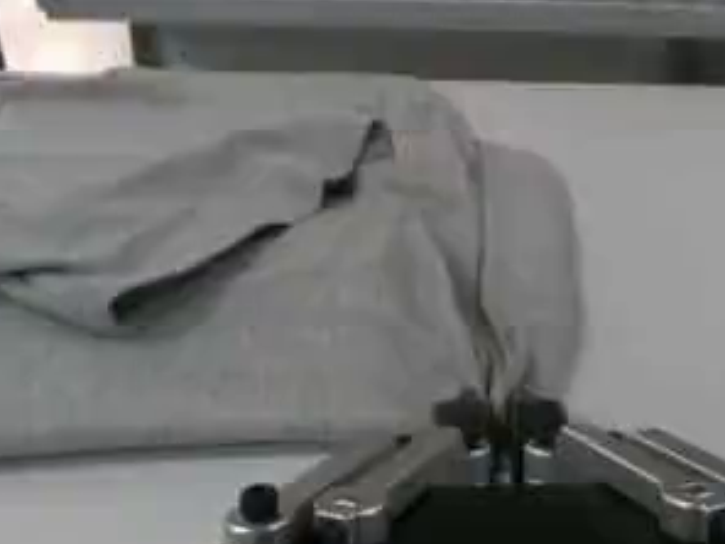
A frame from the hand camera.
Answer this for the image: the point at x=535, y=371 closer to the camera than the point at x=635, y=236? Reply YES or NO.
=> YES
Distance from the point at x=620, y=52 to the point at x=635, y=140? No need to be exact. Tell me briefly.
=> distance from the point at x=635, y=140 to the point at x=620, y=52 is roughly 97 centimetres
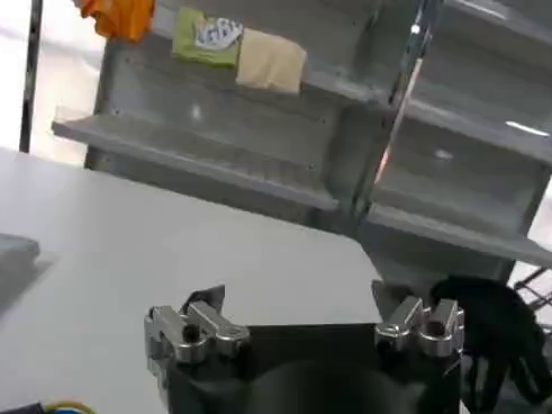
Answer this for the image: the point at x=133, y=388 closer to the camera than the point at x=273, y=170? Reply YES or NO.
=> YES
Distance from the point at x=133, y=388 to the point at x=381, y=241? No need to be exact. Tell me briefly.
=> distance from the point at x=381, y=241 to the point at x=133, y=388 is roughly 151 centimetres
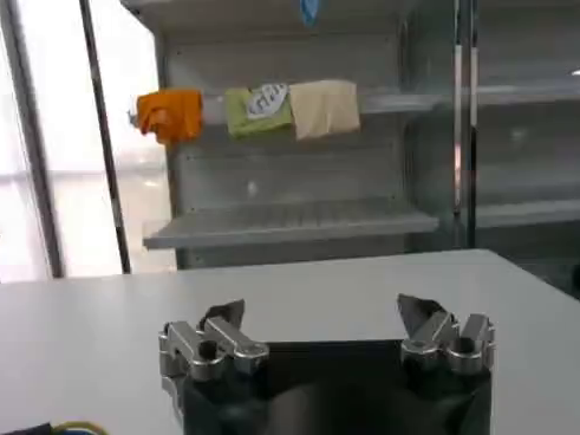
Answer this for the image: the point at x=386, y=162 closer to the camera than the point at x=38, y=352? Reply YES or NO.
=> NO
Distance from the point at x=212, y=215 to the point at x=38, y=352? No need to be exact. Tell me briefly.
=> distance from the point at x=38, y=352 to the point at x=212, y=215 is roughly 103 centimetres
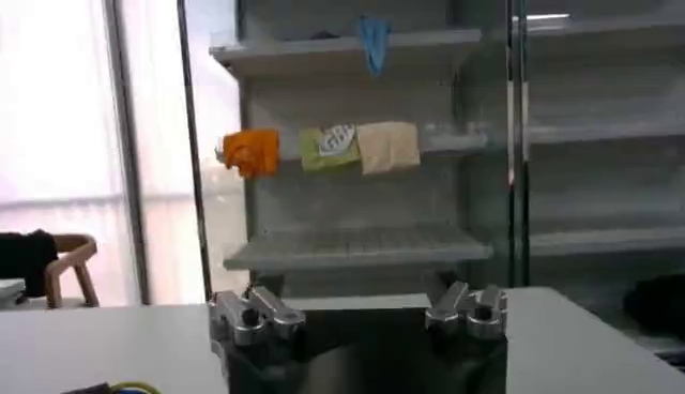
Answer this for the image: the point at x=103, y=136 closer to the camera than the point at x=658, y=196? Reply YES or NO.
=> NO
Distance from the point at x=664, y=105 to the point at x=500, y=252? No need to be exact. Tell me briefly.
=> distance from the point at x=500, y=252 to the point at x=664, y=105 is roughly 106 centimetres
